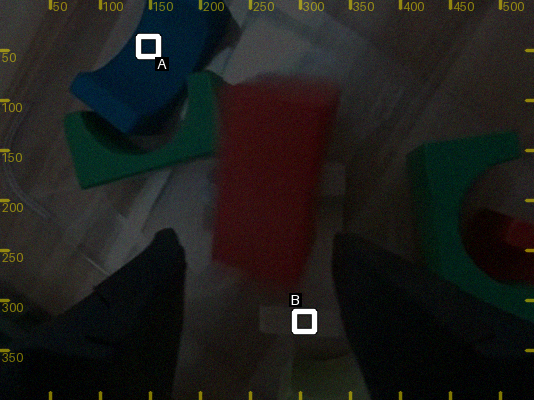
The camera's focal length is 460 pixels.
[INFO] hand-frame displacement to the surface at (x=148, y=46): Left 0.037 m, up 0.042 m, forward 0.090 m.
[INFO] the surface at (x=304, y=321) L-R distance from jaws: Right 0.024 m.
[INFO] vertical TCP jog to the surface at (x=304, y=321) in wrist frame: Down 0.058 m.
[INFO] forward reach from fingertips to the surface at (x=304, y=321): 0.051 m.
